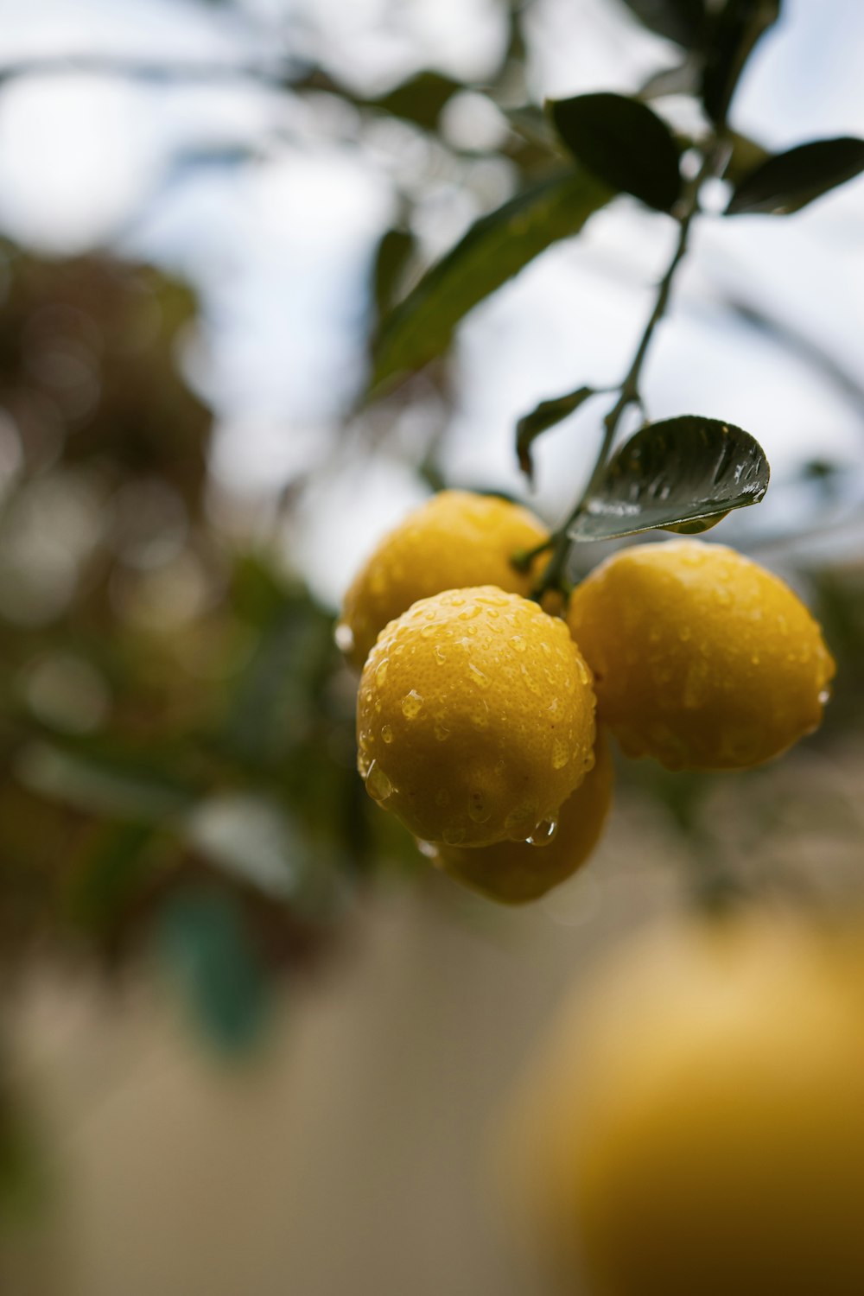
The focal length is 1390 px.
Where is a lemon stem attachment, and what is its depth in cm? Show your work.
Pixel: (630, 381)
Edge pixels: (540, 599), (723, 140)
Span in pixels = sqrt((723 - 540)^2 + (599 - 140)^2) = 494 px
Physical span ≈ 12.5 cm
Distance from the camera = focal length * physical span / span in pixels = 1390 * 12.5 / 494 = 35.2 cm
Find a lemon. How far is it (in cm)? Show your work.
Pixel: (700, 655)
Edge pixels: (578, 587), (816, 725)
Span in pixels = sqrt((816 - 578)^2 + (725 - 587)^2) = 275 px
Physical span ≈ 6.7 cm
Distance from the camera = focal length * physical span / span in pixels = 1390 * 6.7 / 275 = 33.9 cm
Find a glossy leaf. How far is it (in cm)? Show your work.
Pixel: (480, 267)
Edge pixels: (372, 376), (587, 174)
Span in pixels = sqrt((587 - 372)^2 + (376 - 174)^2) = 295 px
Physical span ≈ 8.7 cm
Distance from the camera = focal length * physical span / span in pixels = 1390 * 8.7 / 295 = 41.0 cm
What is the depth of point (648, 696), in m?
0.336
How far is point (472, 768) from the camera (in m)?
0.295
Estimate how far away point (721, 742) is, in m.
0.338
